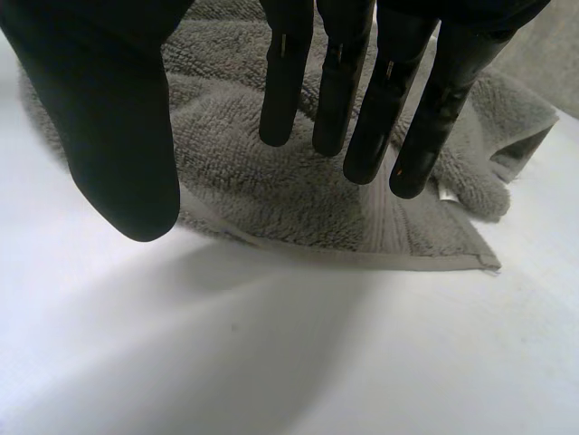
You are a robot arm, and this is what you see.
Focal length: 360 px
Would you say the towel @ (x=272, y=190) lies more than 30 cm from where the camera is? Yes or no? No
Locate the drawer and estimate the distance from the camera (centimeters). I can't tell, because I don't see any drawer.
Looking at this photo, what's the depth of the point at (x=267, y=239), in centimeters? Estimated at 18.3 cm.
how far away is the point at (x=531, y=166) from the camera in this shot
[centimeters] Looks like 34.6 cm.
